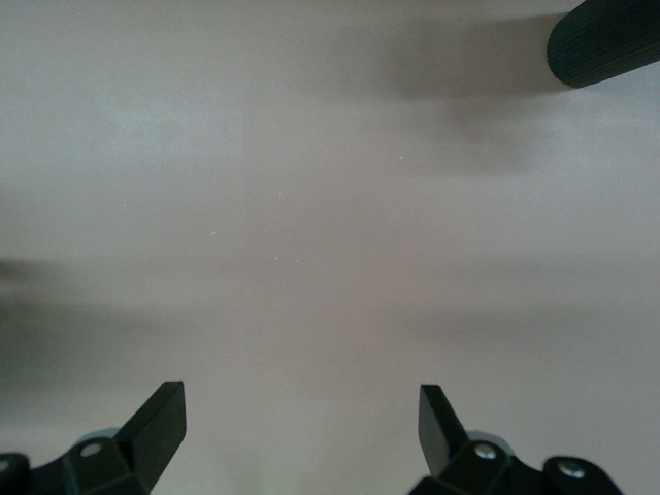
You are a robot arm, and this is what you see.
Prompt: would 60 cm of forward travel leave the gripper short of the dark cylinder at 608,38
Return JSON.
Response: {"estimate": false}

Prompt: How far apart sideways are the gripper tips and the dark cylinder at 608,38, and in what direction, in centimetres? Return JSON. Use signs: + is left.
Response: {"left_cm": -28.4}

